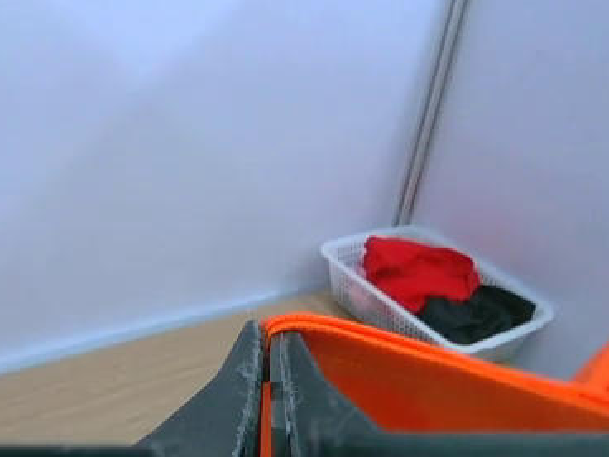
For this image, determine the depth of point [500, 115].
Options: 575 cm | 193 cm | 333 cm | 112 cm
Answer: 112 cm
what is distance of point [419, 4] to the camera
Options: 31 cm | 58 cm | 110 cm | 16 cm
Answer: 110 cm
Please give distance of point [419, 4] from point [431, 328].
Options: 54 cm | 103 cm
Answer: 54 cm
